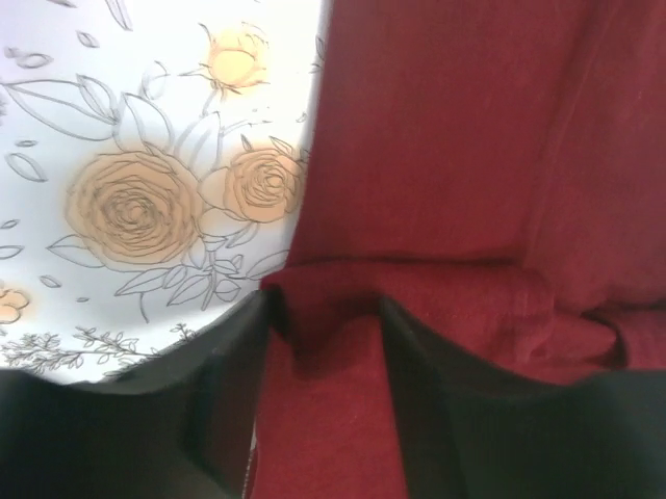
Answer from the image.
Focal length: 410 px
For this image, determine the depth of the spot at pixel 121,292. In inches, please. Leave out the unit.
5.4
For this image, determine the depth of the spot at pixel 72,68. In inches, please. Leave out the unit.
4.1
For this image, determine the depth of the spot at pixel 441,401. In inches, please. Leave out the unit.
2.7
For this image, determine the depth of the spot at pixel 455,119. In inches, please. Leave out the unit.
5.5
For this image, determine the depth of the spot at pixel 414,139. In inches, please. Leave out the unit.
5.5
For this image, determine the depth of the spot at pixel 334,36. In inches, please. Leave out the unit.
4.8
